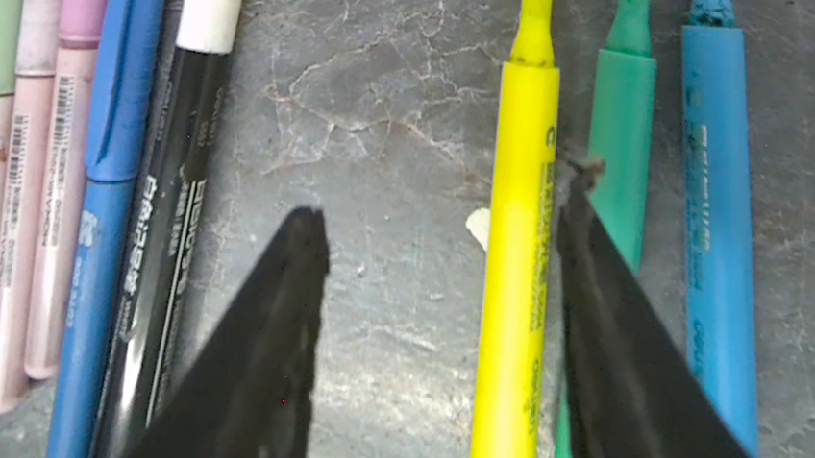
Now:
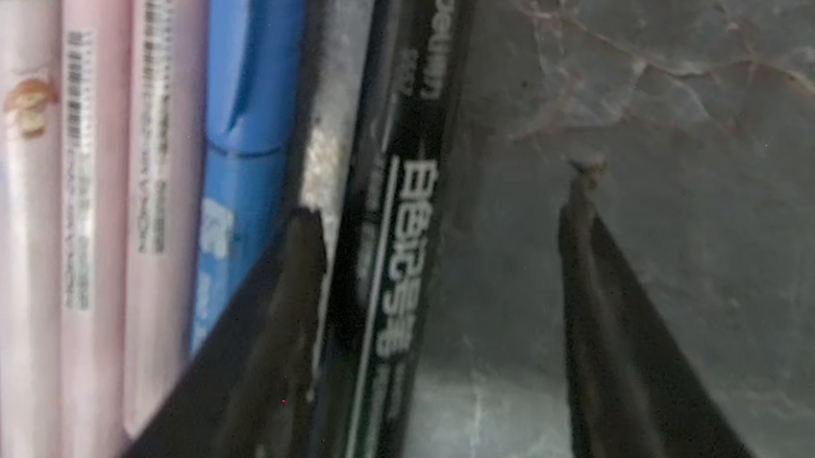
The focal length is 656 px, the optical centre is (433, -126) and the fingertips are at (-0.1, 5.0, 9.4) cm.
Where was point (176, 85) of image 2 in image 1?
[71, 143]
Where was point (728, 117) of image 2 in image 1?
[378, 153]
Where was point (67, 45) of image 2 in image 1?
[14, 124]
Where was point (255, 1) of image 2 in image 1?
[115, 94]
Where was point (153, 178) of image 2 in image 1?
[54, 198]
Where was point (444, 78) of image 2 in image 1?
[214, 133]
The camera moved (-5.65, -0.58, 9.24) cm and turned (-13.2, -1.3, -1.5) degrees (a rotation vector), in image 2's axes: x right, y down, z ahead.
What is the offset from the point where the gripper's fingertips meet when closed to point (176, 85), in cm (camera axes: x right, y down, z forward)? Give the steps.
Match in image 1: (71, 143)
Lens distortion: small, but non-square pixels can throw off triangulation
Estimated depth ≈ 9.4 cm
Right of the camera = (x − centre x) × depth / focal length = (176 − 433) × 9.4 / 656 = -3.7 cm
Down from the camera = (y − centre y) × depth / focal length = (85 − (-126)) × 9.4 / 656 = 3.0 cm
From the fingertips = (right, down, depth) − fingertips = (-3.7, 3.0, 9.4) − (-0.1, 5.0, 9.4) = (-3.6, -2.0, 0.0) cm
Would closing now pinch that exact spot? no
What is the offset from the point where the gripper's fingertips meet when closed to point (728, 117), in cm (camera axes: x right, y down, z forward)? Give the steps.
Match in image 1: (378, 153)
Lens distortion: small
Corrected for the turn = (378, 153) rotated by (13.2, 1.3, 1.5) degrees = (391, -14)
Parallax in x = 391 − 728 = -337 px
Pixels from centre = 391 − 433 = -42 px
Depth = (focal length × move right − pixels from centre × move ahead) / parallax = (656 × (-5.65) − (-42) × 9.24) / (-337) = (-3706.4 − (-388.08)) / (-337) = -3318.32 / (-337) = 9.8 cm
Right of the camera ≈ 4.4 cm
Down from the camera ≈ 3.4 cm
From the fingertips = (right, down, depth) − fingertips = (4.4, 3.4, 9.8) − (-0.1, 5.0, 9.4) = (4.5, -1.6, 0.4) cm
Would closing now pinch that exact spot? maybe
